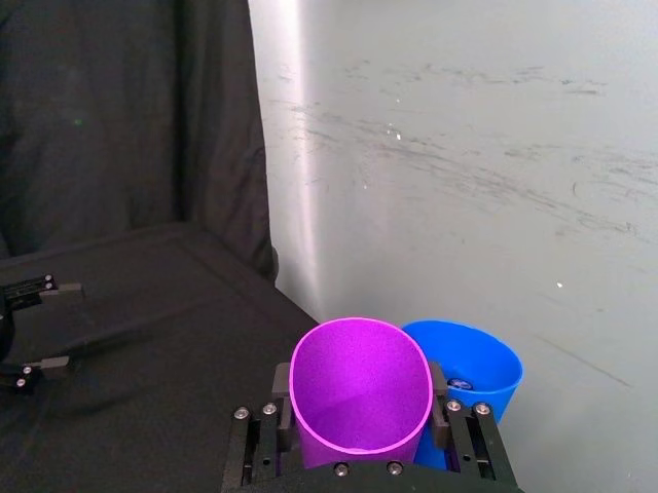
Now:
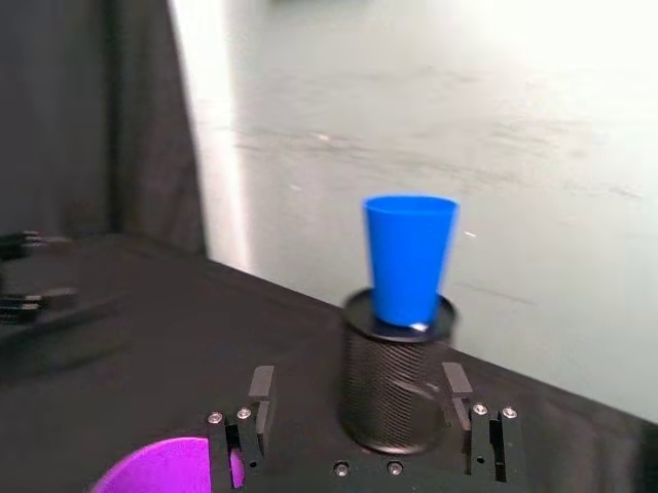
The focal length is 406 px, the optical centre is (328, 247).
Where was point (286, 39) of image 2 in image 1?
[365, 17]
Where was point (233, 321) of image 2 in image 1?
[258, 373]
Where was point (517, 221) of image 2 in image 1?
[626, 283]
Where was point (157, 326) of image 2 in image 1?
[182, 366]
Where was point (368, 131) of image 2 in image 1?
[449, 139]
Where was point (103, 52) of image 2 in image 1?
[170, 38]
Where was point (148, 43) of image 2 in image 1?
[219, 23]
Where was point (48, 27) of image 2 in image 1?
[116, 15]
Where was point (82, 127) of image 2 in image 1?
[149, 118]
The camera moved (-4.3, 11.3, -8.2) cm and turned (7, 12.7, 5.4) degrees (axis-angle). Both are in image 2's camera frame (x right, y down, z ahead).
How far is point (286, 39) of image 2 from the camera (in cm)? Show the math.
In image 1: (365, 17)
Lens distortion: small
Without the rotation = (365, 17) rotated by (-7, -12.7, -5.4) degrees = (257, 79)
Shift in y = 79 - 39 = 40 px
Pixels from centre = 79 - 247 = -168 px
Depth = (focal length * move down - pixels from centre * move ahead) / shift = (406 * 11.3 - (-168) * (-8.2)) / 40 = (4587.8 - 1377.6) / 40 = 3210.2 / 40 = 80.3 cm
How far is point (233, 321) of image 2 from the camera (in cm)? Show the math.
In image 1: (258, 373)
Lens distortion: small
Without the rotation = (258, 373) rotated by (-7, -12.7, -5.4) degrees = (170, 452)
Shift in y = 452 - 321 = 131 px
Pixels from centre = 452 - 247 = 205 px
Depth = (focal length * move down - pixels from centre * move ahead) / shift = (406 * 11.3 - 205 * (-8.2)) / 131 = (4587.8 - (-1681)) / 131 = 6268.8 / 131 = 47.9 cm
